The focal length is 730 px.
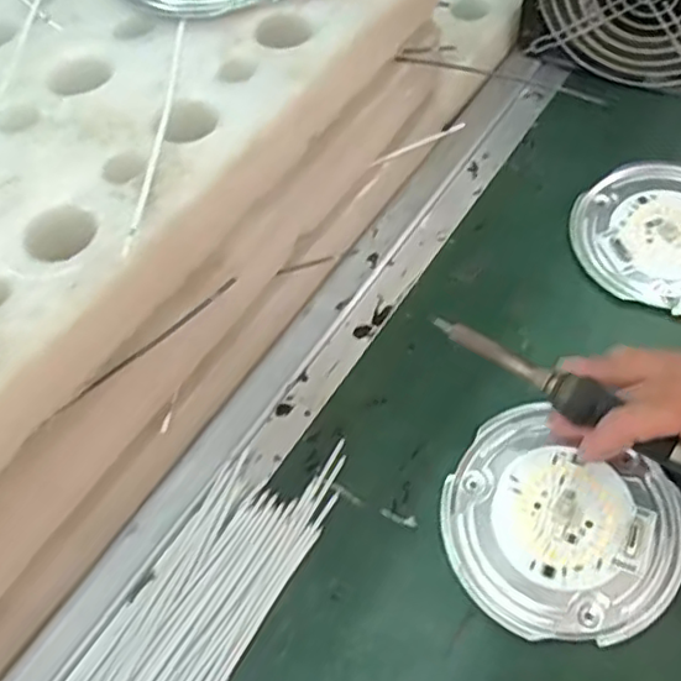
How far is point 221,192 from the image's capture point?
0.967ft

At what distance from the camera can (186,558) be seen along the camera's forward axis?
13.41 inches

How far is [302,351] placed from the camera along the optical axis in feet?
1.283

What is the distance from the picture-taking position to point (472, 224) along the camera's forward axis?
0.422 meters

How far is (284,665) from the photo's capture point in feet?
1.033

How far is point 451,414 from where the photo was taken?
36.6 cm

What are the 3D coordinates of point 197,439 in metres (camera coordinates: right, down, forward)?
(-0.070, 0.048, 0.377)

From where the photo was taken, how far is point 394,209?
0.427 metres

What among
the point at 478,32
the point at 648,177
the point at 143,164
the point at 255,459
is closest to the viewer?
the point at 143,164

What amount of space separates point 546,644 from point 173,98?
0.908 ft

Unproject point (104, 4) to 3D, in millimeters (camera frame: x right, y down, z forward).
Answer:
(-111, -160, 348)

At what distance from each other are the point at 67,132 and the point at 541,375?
0.738 ft

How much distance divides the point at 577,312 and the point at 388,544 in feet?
0.517

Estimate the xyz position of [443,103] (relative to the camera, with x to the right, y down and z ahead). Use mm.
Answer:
(65, -150, 446)

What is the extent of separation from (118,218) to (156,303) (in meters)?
0.035

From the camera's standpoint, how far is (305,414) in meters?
0.374

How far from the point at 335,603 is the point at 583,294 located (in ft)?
0.667

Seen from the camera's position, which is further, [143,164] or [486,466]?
[486,466]

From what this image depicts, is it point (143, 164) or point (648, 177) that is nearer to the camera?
point (143, 164)

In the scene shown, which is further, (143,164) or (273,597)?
(273,597)

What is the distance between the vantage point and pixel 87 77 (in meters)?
0.327

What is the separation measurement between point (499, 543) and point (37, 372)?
0.202 meters

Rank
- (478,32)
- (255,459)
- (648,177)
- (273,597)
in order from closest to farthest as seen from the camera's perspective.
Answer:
(273,597) → (255,459) → (648,177) → (478,32)
